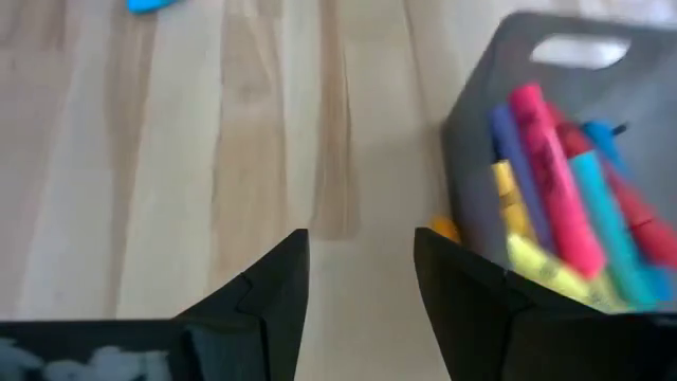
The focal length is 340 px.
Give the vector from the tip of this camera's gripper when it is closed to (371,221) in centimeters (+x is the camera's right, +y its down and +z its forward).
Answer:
(1.1, 0.1, 10.0)

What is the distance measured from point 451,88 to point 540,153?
0.260 feet

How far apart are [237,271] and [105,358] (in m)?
0.16

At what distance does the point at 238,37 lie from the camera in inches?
9.49

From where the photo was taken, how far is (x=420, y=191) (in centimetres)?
22.0

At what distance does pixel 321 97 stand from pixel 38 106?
6.71 inches

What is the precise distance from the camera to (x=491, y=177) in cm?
17.6

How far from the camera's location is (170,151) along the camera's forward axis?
0.675 ft

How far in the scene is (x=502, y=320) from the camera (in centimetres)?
6.6

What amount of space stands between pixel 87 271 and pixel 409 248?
176 mm

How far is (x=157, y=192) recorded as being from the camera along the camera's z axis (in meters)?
0.20

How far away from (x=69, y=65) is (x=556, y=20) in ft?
0.94

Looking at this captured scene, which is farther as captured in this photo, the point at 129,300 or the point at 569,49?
the point at 569,49

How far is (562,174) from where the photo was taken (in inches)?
7.95

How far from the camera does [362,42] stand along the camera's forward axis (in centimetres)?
25.5

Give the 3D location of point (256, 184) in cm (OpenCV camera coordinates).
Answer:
(-4.8, -0.3, 20.6)

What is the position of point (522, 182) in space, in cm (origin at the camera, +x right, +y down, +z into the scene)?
(11.5, -0.5, 21.2)

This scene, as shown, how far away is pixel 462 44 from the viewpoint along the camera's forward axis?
26.8 cm

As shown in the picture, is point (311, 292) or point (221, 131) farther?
point (221, 131)

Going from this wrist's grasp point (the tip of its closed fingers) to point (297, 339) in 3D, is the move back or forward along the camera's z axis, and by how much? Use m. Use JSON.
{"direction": "back", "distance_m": 0.020}

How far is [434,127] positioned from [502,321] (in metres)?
0.19

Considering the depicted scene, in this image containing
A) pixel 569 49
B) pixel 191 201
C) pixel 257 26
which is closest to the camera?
pixel 191 201

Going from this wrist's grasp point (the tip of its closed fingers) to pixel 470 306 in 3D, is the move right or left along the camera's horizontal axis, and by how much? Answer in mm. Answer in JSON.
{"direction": "right", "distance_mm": 20}

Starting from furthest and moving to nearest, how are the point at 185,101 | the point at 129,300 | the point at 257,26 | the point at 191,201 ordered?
the point at 257,26
the point at 185,101
the point at 191,201
the point at 129,300

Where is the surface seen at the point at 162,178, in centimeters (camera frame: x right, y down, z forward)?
(-10.1, -0.7, 20.0)

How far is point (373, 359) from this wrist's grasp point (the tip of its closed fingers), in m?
0.10
